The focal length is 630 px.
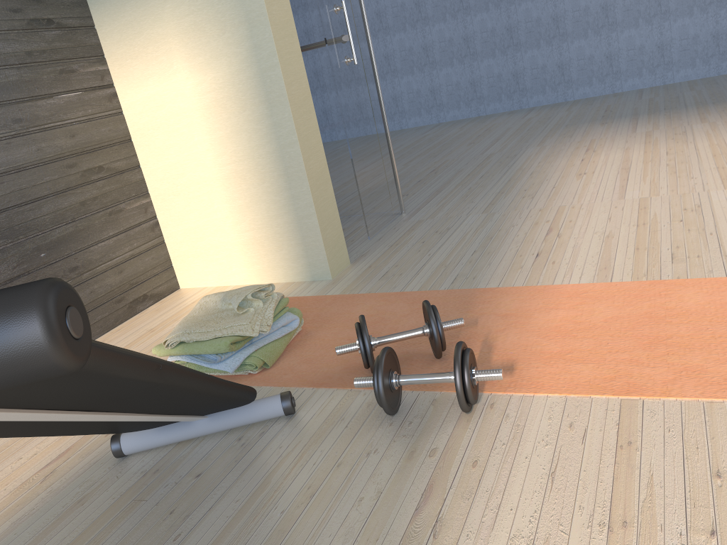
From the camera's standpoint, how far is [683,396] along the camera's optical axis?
1434mm

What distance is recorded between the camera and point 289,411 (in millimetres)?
1706

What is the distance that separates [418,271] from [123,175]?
4.68 feet

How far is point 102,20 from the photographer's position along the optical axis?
2770 millimetres

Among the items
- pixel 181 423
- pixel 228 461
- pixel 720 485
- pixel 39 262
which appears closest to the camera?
pixel 720 485

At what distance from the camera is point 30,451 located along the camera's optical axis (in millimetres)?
1862

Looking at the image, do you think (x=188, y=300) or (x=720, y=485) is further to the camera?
(x=188, y=300)

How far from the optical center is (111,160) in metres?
2.84

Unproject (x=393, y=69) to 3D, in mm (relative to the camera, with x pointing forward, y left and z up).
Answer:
(7711, -370, 2482)

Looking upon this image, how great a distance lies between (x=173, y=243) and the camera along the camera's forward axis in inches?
122

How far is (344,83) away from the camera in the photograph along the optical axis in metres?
3.07

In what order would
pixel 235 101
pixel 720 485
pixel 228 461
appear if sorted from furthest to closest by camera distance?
1. pixel 235 101
2. pixel 228 461
3. pixel 720 485

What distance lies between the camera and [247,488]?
1.46 meters

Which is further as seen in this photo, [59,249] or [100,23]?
[100,23]

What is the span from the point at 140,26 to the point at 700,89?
510cm

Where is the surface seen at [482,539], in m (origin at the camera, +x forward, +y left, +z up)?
(1.16, -0.22, -0.49)

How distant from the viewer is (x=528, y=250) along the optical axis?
2609 mm

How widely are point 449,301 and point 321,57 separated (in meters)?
1.91

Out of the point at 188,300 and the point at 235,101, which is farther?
the point at 188,300

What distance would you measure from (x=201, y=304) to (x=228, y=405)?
2.78ft

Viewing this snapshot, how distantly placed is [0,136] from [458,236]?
1.96 metres

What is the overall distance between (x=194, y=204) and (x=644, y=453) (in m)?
2.26

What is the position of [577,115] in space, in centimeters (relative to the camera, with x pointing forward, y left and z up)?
(588, -200, 147)
